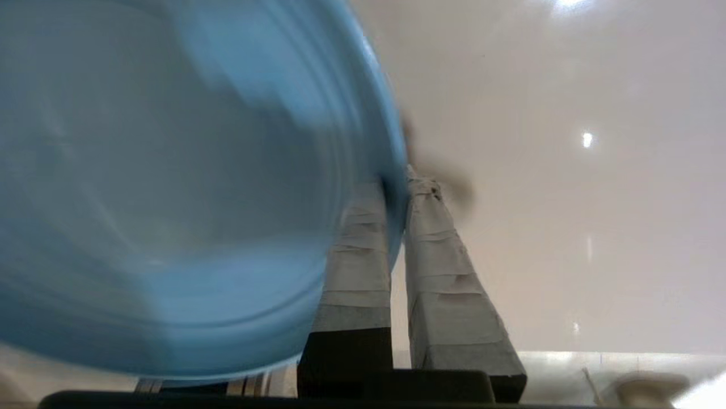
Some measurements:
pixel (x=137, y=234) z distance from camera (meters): 0.20
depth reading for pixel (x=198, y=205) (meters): 0.20
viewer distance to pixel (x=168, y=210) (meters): 0.20
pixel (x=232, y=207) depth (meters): 0.19
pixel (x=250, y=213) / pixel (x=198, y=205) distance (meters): 0.03
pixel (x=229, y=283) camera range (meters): 0.20
